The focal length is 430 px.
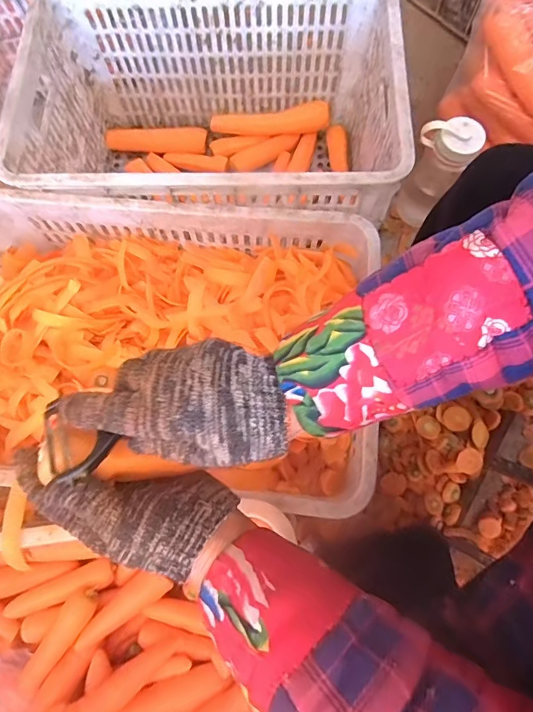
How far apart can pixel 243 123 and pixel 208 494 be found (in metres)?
0.754

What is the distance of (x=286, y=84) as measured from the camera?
760 mm

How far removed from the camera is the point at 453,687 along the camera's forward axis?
0.232 meters

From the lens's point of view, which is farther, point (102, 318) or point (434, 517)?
point (434, 517)

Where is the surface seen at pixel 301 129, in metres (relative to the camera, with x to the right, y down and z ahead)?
(0.067, -0.433, 0.819)

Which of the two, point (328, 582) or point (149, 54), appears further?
point (149, 54)

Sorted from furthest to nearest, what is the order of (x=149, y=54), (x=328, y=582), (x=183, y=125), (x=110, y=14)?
(x=183, y=125) > (x=149, y=54) > (x=110, y=14) > (x=328, y=582)

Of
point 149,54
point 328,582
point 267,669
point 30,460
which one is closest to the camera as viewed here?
point 267,669

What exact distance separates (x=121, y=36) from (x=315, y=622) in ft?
2.734

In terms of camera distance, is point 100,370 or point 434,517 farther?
point 434,517

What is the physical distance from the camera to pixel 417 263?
260 millimetres

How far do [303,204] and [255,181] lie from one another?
92 mm

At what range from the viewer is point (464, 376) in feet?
0.847

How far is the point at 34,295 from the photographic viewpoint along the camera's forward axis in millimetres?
533

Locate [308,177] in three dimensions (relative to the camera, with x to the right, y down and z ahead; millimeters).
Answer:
(49, -213, 513)

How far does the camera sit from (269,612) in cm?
24.9

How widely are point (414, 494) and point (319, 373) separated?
517 millimetres

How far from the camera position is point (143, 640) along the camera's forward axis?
59.0cm

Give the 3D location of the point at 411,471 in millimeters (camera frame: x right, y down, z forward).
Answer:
(230, 183, 699)

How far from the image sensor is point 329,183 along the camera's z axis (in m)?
0.514

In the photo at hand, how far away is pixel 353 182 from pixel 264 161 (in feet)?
1.255

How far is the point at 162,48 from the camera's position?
0.698 meters

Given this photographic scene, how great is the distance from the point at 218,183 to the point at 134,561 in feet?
1.383
